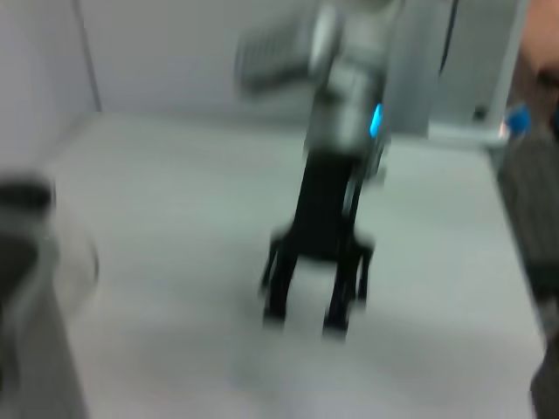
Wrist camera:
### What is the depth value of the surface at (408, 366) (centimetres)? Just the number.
45.2

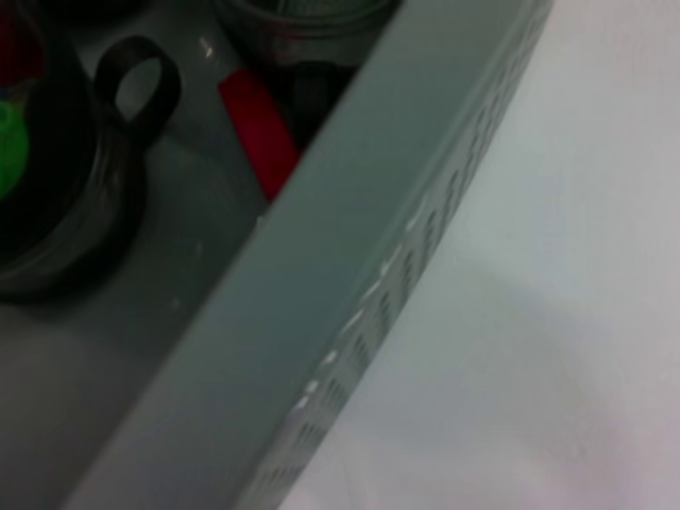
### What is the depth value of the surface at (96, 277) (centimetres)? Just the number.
20.7

